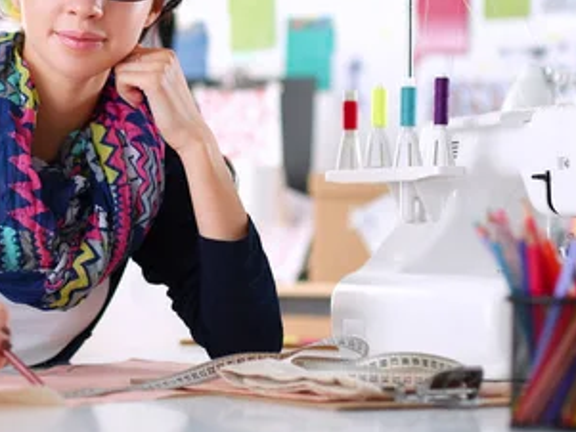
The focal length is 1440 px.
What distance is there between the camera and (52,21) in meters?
1.68

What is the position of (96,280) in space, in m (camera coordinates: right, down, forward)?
(-0.23, 0.08, 1.74)

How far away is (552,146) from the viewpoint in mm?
1623

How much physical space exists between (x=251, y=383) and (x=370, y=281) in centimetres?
42

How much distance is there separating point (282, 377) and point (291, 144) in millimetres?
3332

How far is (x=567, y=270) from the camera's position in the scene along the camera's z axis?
0.95 m

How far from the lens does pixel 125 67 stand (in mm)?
1702

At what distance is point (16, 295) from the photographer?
5.50 ft

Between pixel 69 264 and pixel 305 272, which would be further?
pixel 305 272

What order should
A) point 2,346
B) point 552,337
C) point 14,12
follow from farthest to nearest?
1. point 14,12
2. point 2,346
3. point 552,337

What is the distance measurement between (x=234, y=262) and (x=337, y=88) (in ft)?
9.24

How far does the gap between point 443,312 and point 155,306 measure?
3.03 meters

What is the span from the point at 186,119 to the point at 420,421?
747 mm

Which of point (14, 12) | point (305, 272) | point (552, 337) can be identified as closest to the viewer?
point (552, 337)

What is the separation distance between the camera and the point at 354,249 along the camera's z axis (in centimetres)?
415

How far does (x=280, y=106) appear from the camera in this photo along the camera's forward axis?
4543mm

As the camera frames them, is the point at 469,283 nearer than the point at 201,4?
Yes

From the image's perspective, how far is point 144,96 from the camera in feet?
6.06

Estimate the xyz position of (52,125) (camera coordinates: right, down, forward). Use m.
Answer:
(-0.31, -0.12, 1.85)

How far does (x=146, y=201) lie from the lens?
5.93 feet

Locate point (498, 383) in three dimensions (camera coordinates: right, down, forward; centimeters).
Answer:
(19, 15, 130)

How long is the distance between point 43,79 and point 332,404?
829mm
